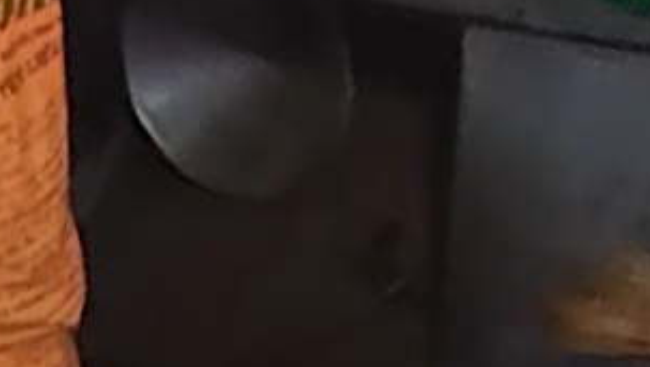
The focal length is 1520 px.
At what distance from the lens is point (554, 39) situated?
173.6 centimetres

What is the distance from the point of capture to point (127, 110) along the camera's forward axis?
7.579 ft

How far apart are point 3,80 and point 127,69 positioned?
80.8 cm

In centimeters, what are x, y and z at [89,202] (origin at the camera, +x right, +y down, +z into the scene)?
(-36.8, 3.1, 235.4)

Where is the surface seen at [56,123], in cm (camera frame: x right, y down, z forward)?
(-28.8, -6.4, 161.4)

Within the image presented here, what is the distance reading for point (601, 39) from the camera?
1705 millimetres

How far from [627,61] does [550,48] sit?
3.43 inches

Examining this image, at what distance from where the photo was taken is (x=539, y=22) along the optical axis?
1.730m

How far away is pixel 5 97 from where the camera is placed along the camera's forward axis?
59.07 inches

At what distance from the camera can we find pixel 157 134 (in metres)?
2.268

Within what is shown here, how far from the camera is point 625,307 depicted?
1.511 m

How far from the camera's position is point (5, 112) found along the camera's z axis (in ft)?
4.942

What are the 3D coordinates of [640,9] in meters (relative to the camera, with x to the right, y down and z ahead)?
(0.334, -0.185, 1.638)

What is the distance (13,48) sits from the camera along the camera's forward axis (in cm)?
151.7

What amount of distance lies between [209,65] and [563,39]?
1.973 feet
